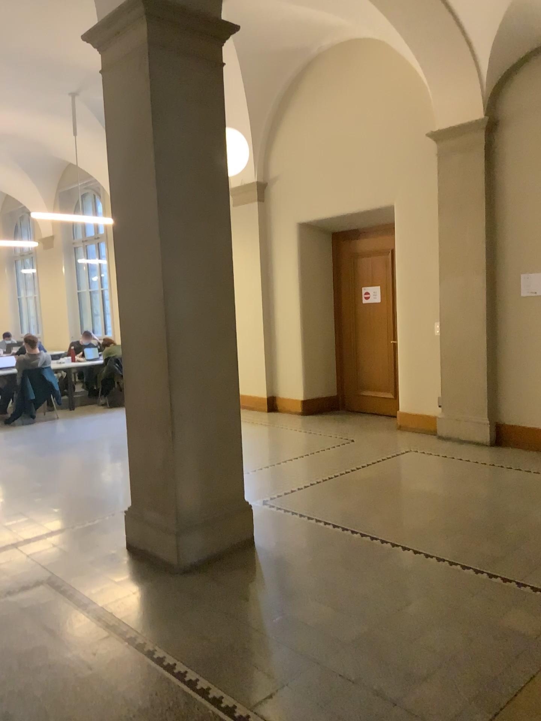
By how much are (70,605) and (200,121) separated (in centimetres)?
287

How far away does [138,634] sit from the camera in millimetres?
2957

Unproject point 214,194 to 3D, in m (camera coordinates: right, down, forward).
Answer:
(-0.34, -0.96, 3.67)

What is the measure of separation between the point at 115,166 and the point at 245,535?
2469 mm

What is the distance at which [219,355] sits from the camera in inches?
147

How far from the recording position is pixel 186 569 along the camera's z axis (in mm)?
3609

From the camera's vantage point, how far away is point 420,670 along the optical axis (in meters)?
2.55

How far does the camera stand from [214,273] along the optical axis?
3.69m

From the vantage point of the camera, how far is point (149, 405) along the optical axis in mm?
3670

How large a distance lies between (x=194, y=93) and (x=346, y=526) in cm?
301

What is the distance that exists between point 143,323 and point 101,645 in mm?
1721

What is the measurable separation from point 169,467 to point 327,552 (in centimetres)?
114

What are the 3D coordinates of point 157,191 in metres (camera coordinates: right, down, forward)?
(-0.64, -0.92, 3.44)

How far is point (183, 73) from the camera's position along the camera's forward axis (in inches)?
139

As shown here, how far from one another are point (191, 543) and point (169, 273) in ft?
5.32

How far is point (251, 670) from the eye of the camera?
260 centimetres

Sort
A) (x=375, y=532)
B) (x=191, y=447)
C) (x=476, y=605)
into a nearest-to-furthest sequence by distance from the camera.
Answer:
(x=476, y=605) < (x=191, y=447) < (x=375, y=532)

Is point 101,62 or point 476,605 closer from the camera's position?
point 476,605

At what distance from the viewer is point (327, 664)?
103 inches

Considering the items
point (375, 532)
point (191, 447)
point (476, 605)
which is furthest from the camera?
point (375, 532)

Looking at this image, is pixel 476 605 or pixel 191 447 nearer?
pixel 476 605

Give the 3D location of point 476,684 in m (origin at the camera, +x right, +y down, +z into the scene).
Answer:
(0.84, 1.35, 2.44)
